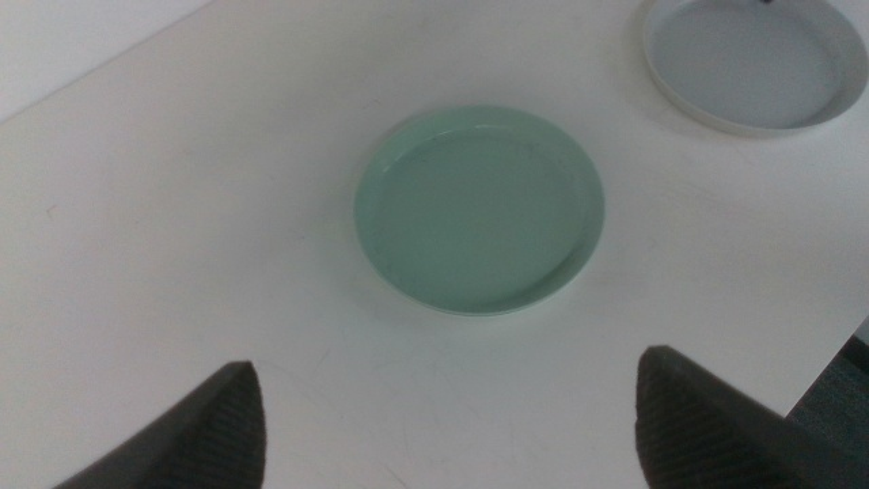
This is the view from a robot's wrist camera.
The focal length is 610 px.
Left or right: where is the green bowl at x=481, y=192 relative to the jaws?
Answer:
Right
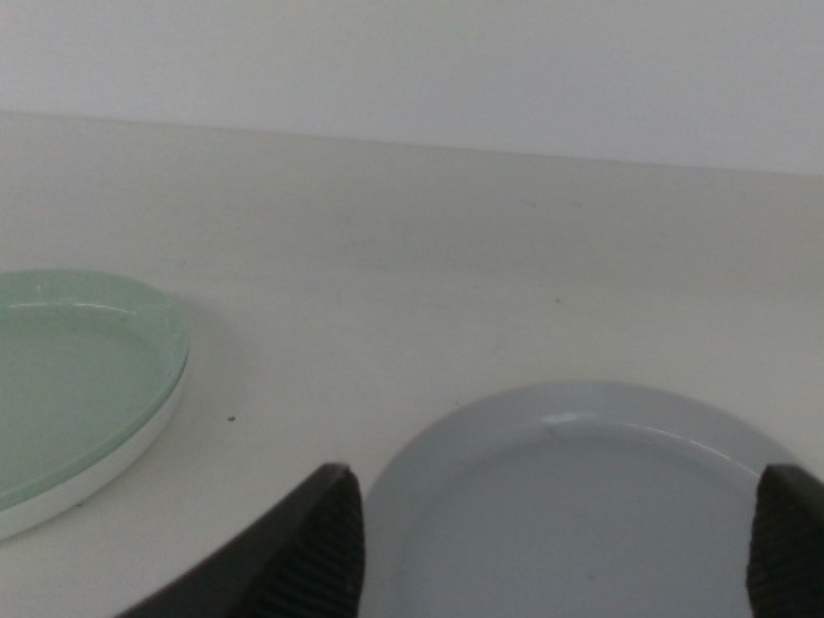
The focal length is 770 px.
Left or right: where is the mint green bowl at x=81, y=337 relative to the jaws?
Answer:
Left
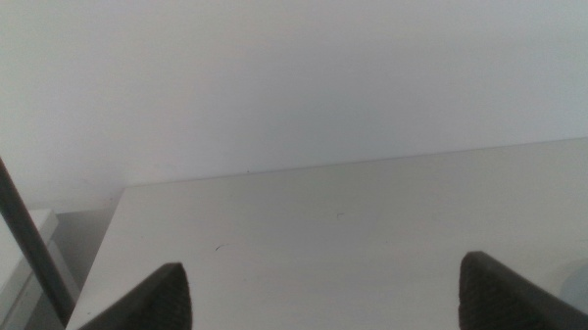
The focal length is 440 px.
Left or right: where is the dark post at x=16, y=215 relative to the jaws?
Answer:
Left
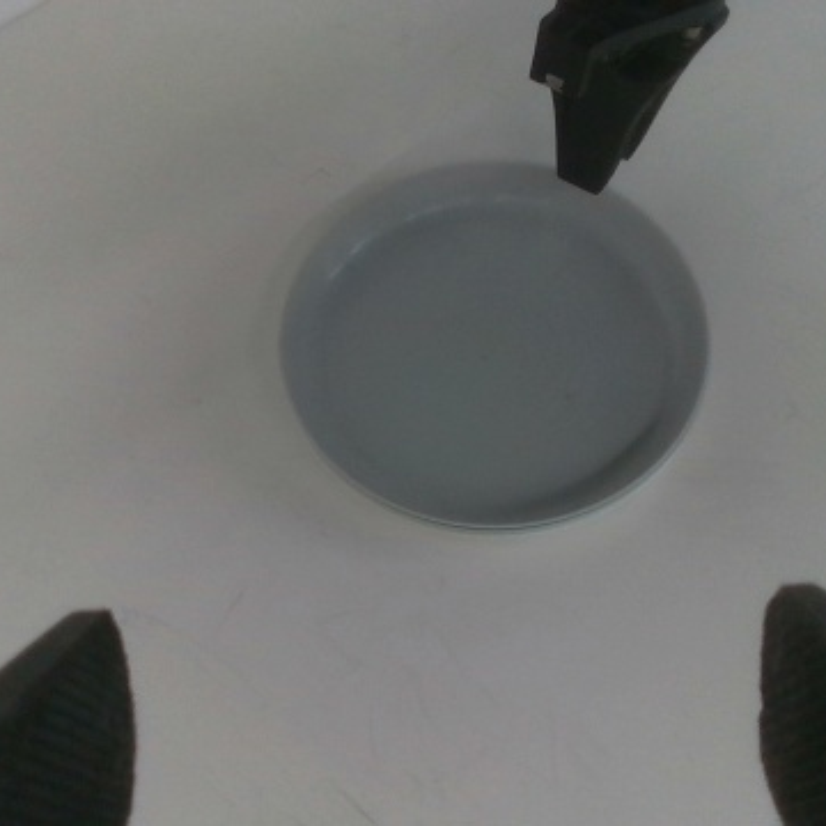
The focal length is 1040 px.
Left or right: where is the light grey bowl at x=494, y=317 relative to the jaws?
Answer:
Right
